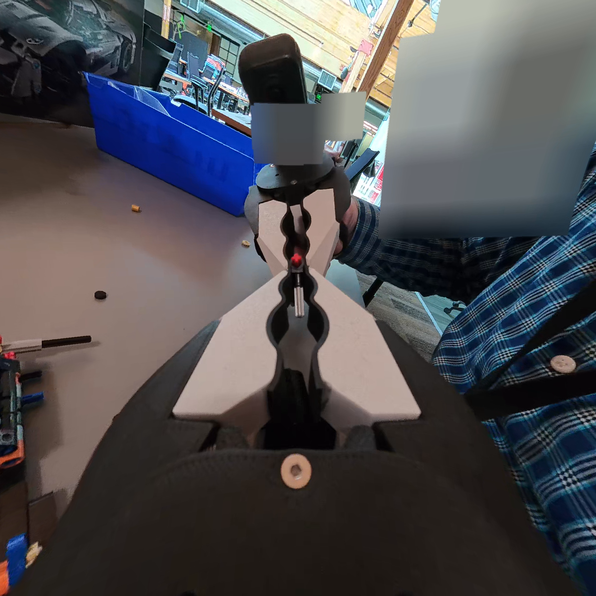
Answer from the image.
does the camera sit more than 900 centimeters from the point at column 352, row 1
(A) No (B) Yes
A
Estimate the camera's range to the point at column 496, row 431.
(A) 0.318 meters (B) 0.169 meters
B
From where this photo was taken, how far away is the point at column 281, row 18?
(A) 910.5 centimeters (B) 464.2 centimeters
B
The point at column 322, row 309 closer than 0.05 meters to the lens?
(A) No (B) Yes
A
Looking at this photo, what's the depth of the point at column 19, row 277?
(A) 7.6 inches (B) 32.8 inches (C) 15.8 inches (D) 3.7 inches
A
